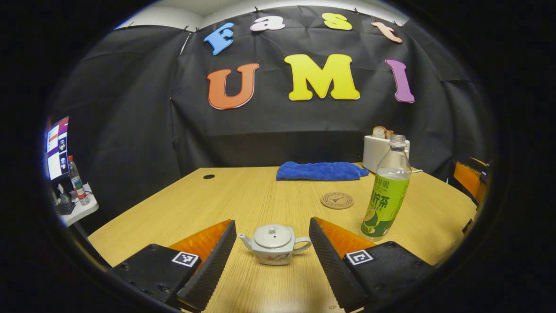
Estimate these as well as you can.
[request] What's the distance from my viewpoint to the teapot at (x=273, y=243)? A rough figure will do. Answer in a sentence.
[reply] In this image, the depth of the teapot at (x=273, y=243) is roughly 14 cm.
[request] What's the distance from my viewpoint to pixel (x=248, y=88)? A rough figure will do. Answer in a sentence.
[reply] In this image, the depth of pixel (x=248, y=88) is roughly 66 cm.
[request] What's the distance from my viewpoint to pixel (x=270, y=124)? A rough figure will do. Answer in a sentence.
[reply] In this image, the depth of pixel (x=270, y=124) is roughly 66 cm.
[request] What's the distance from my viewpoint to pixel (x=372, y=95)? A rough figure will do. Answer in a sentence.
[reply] In this image, the depth of pixel (x=372, y=95) is roughly 55 cm.
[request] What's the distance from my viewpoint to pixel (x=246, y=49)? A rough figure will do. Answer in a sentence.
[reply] In this image, the depth of pixel (x=246, y=49) is roughly 64 cm.
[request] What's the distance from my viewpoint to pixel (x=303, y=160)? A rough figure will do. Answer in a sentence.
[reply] In this image, the depth of pixel (x=303, y=160) is roughly 67 cm.
